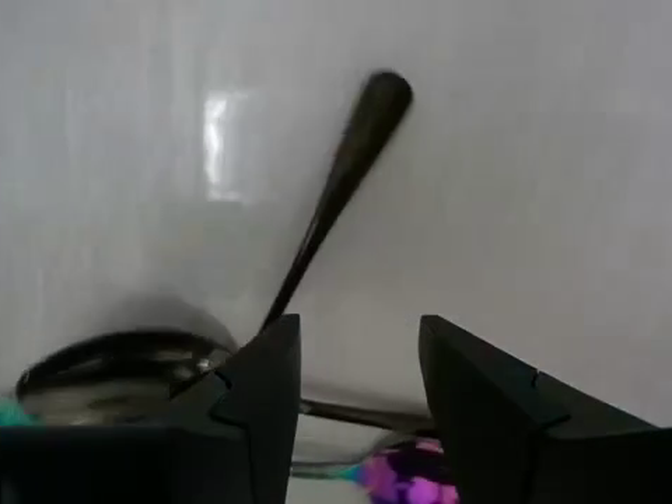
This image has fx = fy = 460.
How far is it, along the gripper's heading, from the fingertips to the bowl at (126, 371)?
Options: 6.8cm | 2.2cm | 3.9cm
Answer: 3.9cm
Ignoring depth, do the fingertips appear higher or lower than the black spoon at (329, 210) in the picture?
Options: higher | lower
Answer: lower
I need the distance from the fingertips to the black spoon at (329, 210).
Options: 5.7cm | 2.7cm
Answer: 5.7cm
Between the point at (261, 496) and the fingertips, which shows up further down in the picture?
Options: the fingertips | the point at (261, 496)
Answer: the point at (261, 496)
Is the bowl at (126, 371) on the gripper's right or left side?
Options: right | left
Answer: left
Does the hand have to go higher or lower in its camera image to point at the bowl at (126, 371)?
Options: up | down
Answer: down
